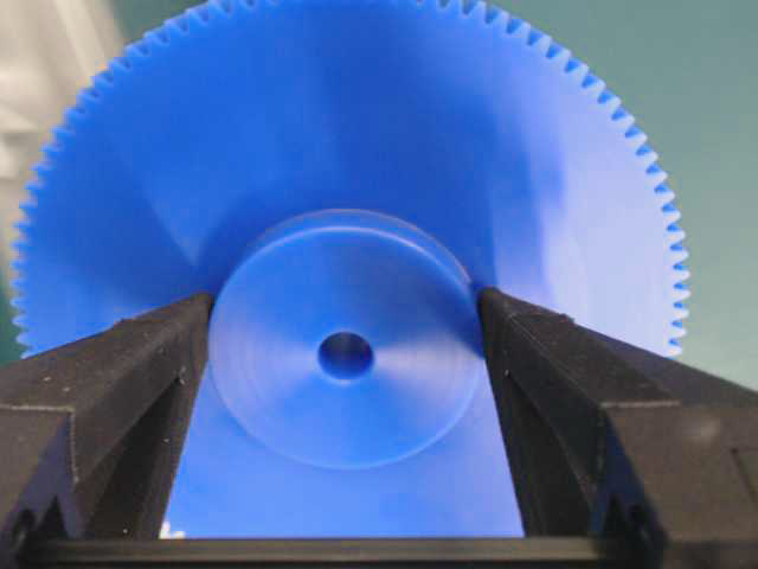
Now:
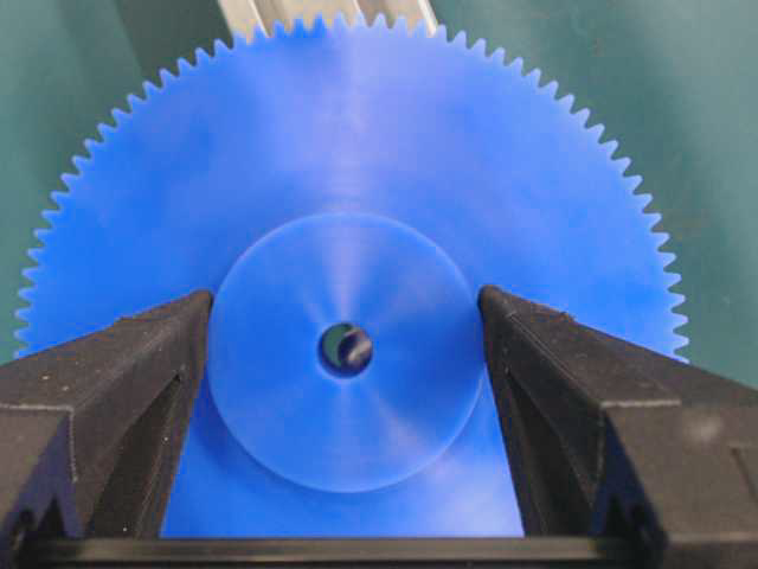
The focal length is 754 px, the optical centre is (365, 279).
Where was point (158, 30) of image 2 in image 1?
out of view
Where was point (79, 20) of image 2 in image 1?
out of view
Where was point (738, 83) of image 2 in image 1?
out of view
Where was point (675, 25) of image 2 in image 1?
out of view
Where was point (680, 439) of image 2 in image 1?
on the gripper
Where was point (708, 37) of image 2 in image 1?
out of view
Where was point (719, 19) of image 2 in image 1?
out of view
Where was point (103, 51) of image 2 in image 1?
out of view
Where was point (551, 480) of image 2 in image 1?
on the gripper
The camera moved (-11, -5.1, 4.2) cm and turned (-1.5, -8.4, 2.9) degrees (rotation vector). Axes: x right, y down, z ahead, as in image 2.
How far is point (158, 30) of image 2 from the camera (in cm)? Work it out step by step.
Match in image 1: out of view, so can't triangulate
Depth by eye: about 26.2 cm
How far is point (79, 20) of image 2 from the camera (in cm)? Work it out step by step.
Match in image 1: out of view, so can't triangulate
Depth by eye: about 26.9 cm
